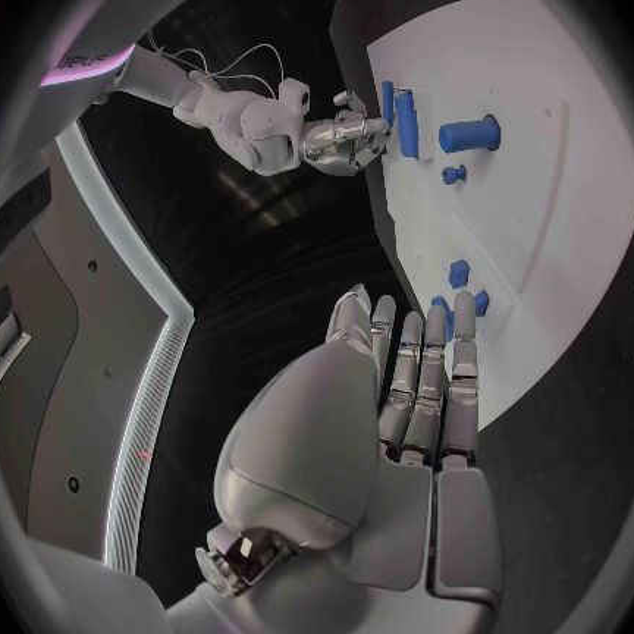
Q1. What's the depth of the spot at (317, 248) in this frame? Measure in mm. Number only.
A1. 1105

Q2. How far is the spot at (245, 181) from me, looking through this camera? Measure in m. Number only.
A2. 0.833

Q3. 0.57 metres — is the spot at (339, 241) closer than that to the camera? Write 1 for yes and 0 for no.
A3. 0

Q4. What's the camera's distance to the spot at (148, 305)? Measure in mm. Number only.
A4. 1053

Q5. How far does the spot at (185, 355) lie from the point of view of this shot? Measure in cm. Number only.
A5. 121.8

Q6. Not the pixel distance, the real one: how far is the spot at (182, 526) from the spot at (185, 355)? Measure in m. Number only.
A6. 0.871

